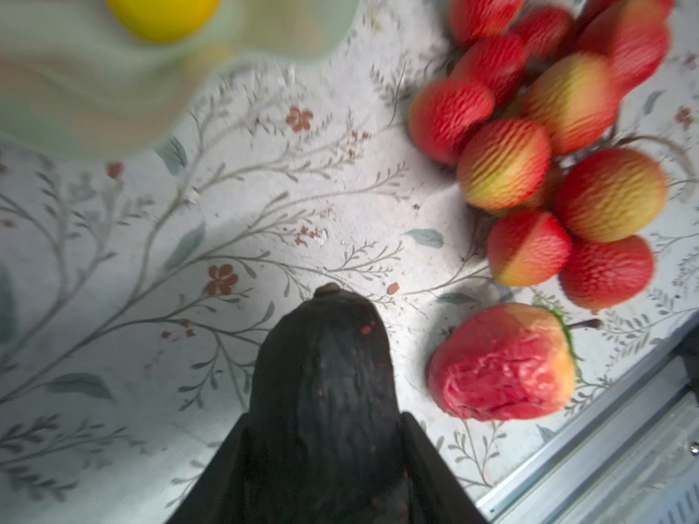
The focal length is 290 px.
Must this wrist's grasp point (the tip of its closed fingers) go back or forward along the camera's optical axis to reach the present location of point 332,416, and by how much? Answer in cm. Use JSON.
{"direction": "back", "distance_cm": 2.2}

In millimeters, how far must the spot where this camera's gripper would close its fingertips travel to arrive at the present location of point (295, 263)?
79

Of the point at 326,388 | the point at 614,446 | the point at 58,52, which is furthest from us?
the point at 614,446

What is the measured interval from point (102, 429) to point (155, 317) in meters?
0.050

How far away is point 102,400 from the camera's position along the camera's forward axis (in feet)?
0.398

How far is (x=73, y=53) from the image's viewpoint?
115 mm

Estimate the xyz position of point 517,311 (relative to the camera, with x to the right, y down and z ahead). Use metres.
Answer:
(0.085, 0.024, 0.159)

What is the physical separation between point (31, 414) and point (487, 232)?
24.7 cm

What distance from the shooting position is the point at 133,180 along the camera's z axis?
0.127 metres

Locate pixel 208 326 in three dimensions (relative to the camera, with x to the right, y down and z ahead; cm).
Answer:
(-6.9, 2.9, 13.7)

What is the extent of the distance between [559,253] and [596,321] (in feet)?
0.322

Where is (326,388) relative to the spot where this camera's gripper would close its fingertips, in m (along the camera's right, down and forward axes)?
(0.003, -0.022, -0.021)

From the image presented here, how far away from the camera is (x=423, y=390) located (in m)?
0.175

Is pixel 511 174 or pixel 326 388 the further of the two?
pixel 511 174

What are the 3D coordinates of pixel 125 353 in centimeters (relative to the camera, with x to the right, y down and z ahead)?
(-10.2, 3.9, 12.5)

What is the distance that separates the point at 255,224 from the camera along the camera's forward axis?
0.146m

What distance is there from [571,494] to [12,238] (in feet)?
1.128

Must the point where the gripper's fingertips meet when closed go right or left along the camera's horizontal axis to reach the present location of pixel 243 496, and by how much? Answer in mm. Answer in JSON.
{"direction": "left", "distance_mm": 20}

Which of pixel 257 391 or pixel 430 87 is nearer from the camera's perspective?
pixel 257 391

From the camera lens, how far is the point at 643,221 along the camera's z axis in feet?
0.428

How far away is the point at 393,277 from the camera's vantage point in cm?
17.0

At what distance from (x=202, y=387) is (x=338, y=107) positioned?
0.152 m

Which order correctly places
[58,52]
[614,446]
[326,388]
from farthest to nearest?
[614,446]
[58,52]
[326,388]

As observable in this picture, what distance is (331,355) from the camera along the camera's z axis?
7.6 centimetres

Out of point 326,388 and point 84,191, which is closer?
point 326,388

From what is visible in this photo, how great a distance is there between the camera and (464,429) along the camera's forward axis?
184mm

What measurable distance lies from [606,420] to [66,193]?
1.144 ft
